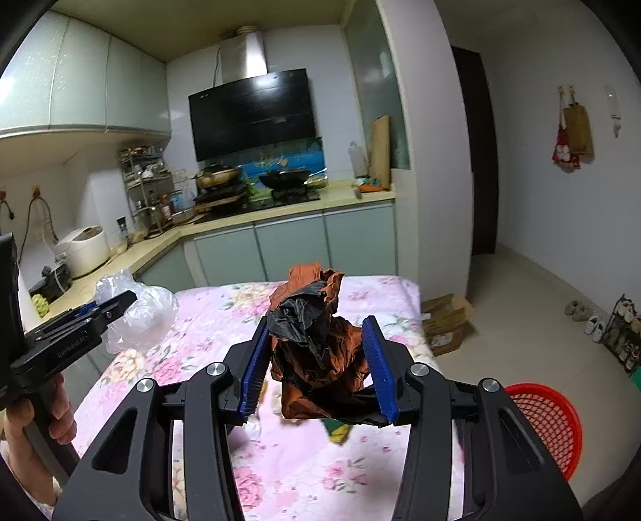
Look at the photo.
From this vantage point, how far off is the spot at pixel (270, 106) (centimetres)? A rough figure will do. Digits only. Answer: 137
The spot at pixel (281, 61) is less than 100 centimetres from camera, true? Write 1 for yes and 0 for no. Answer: 0
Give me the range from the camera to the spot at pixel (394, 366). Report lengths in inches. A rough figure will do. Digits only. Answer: 3
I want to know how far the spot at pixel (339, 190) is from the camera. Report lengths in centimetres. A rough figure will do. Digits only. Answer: 150
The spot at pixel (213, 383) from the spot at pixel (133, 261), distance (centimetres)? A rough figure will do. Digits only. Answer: 105
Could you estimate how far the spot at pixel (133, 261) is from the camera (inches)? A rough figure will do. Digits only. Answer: 32
